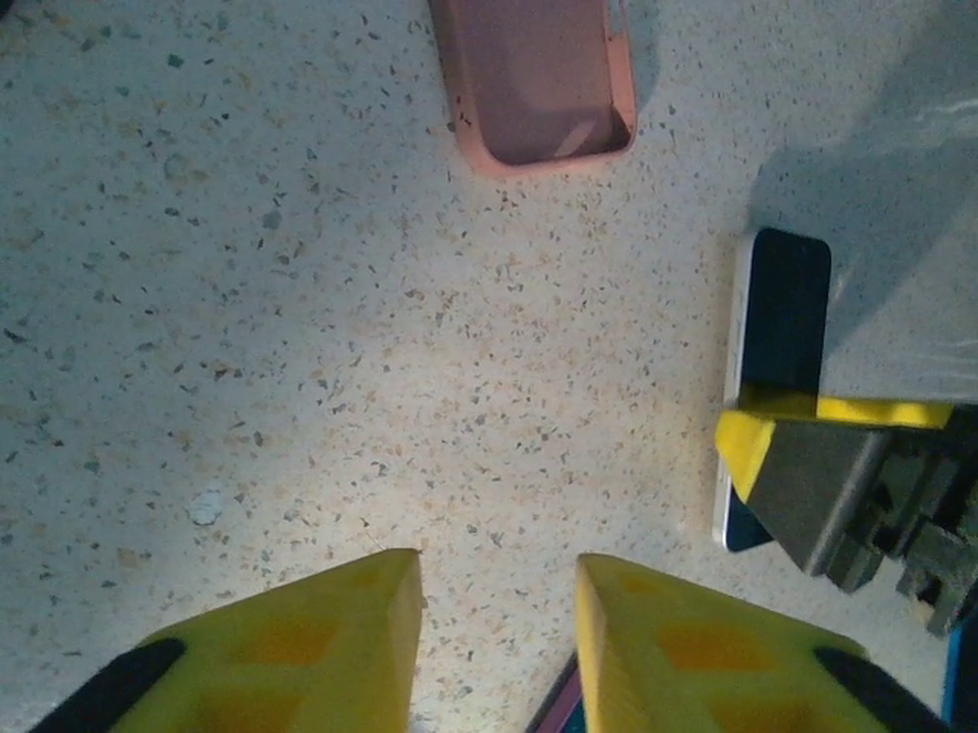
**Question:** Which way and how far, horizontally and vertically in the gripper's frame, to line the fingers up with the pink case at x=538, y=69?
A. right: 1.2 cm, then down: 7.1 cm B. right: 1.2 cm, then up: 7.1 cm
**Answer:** B

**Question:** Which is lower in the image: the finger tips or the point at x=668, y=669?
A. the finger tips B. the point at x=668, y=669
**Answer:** B

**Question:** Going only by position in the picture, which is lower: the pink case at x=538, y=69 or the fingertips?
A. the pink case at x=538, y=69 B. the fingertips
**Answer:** B

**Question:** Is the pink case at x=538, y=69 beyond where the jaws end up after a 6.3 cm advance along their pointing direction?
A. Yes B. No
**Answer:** A

